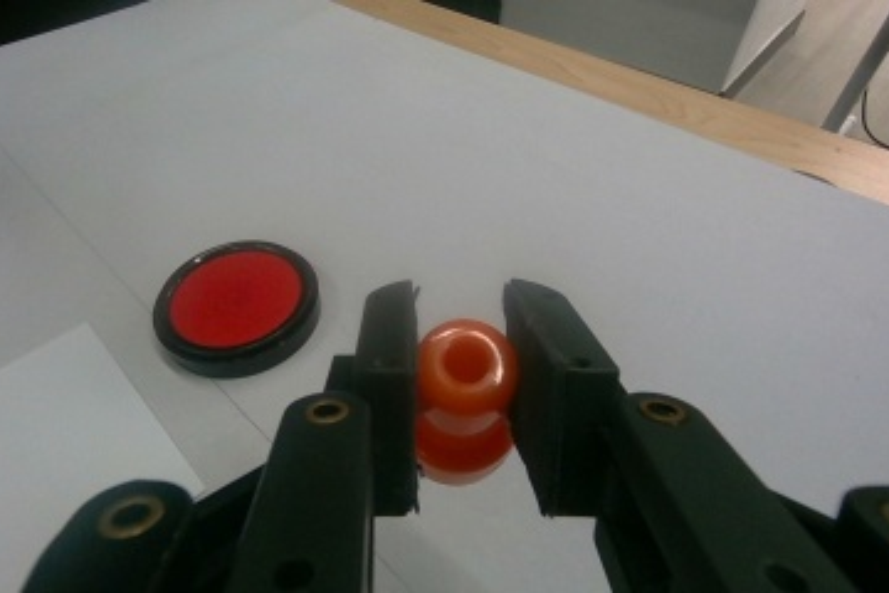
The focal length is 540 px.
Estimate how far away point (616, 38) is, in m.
1.540
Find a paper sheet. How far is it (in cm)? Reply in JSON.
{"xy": [50, 433], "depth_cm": 19.8}
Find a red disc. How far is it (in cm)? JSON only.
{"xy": [235, 302], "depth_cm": 22.3}
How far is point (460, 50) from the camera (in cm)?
41.3
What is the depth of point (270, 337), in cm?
20.9
